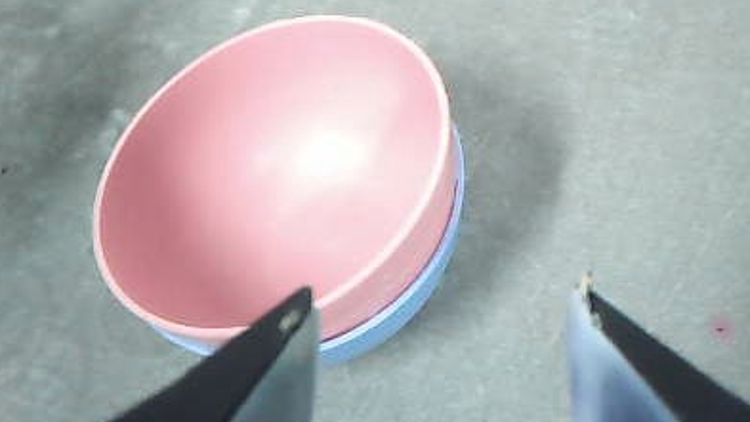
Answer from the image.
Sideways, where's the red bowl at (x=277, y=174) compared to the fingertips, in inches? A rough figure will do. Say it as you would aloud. left by three inches
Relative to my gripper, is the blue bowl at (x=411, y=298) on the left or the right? left
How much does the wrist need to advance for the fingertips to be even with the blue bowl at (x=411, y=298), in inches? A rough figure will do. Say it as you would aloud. six inches
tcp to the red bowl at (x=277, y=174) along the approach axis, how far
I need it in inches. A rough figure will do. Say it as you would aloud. ten inches
